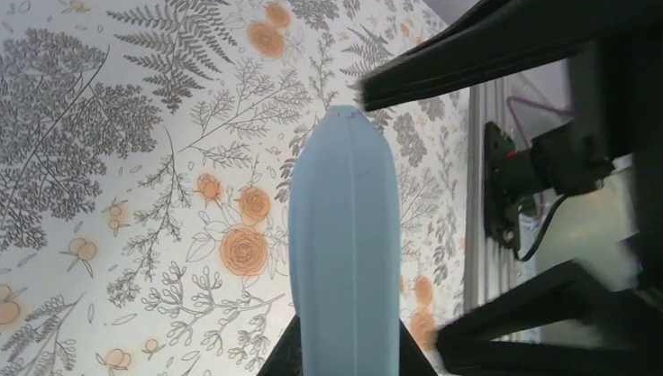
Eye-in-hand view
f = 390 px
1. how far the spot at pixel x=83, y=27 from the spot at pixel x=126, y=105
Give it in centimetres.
6.4cm
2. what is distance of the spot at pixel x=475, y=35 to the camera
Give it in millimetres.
87mm
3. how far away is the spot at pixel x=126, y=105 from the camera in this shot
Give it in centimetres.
28.3cm
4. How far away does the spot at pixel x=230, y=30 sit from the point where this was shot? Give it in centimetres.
36.4cm
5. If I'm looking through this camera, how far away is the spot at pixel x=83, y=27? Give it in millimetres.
283mm
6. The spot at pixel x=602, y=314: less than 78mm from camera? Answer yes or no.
no
